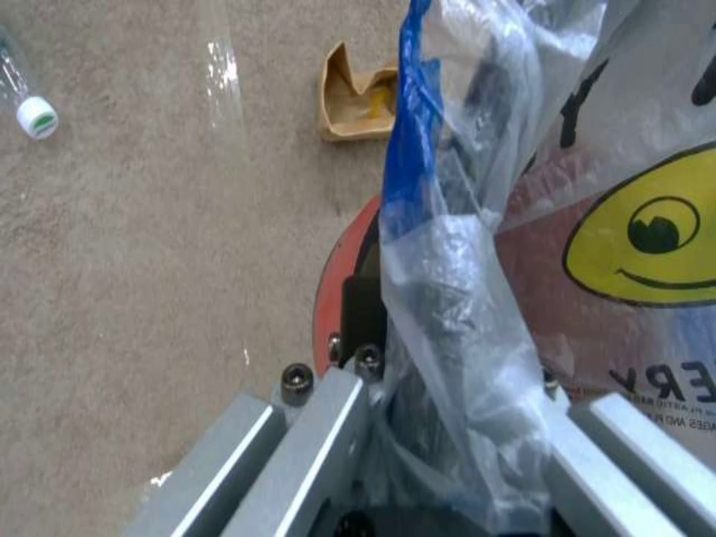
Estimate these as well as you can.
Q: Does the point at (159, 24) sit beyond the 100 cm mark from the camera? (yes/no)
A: no
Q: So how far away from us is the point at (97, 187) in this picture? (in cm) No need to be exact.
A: roughly 41 cm
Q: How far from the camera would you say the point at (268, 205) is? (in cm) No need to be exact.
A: roughly 46 cm
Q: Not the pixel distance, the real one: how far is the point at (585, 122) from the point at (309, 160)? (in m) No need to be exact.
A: roughly 0.40 m
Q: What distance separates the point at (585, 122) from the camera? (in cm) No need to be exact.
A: roughly 12 cm
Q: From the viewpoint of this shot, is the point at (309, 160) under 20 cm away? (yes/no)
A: no
